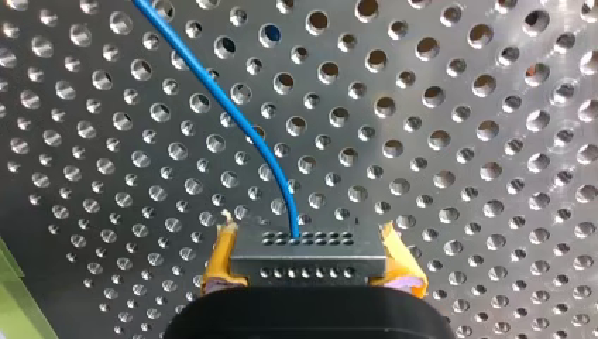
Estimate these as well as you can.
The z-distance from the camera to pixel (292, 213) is 5.1 inches.
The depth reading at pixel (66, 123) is 8.1 inches.
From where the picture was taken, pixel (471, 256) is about 8.6 inches away.
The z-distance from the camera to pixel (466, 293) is 9.0 inches.
